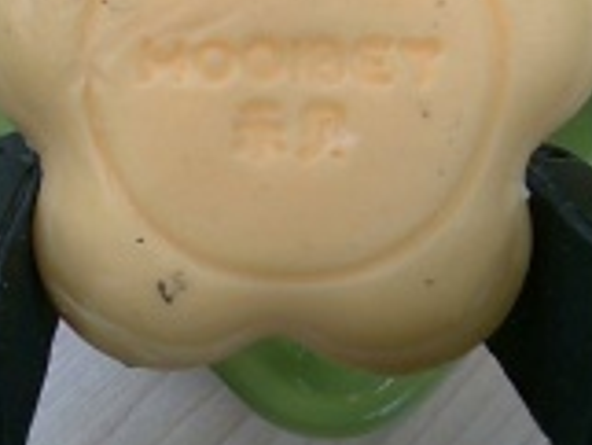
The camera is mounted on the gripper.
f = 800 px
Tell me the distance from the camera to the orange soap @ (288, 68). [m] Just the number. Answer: 0.062
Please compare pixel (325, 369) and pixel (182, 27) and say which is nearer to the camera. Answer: pixel (182, 27)
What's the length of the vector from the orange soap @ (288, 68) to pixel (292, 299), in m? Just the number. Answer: 0.019
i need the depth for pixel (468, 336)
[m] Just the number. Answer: 0.073
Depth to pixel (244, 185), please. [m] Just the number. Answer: 0.064
